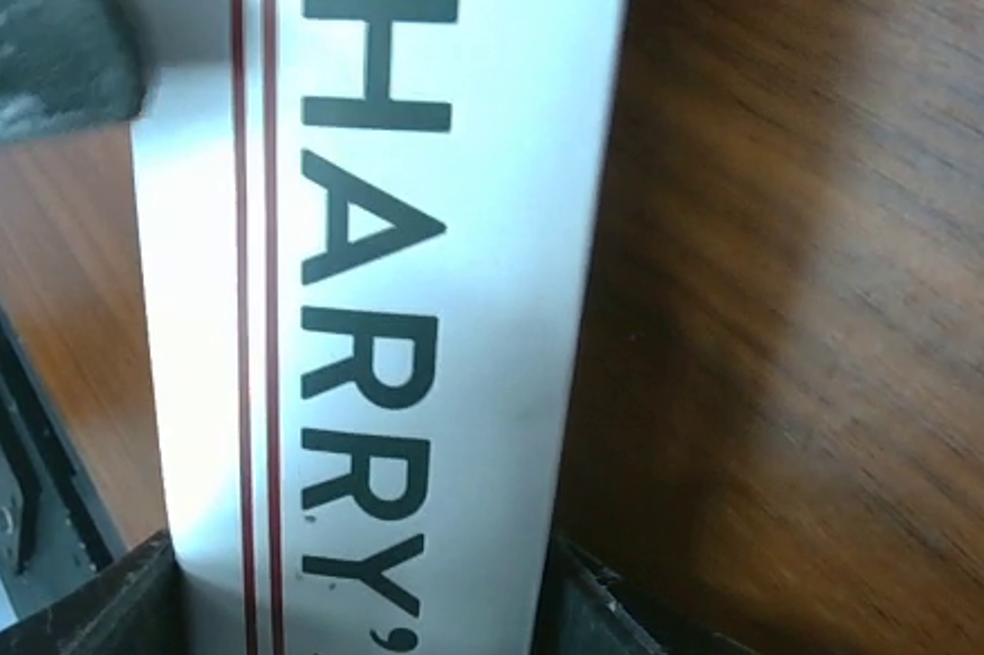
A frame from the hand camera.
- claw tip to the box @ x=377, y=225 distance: 2.6 inches.
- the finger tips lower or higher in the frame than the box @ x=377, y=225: Lower.
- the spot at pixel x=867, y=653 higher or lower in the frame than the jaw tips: Lower.
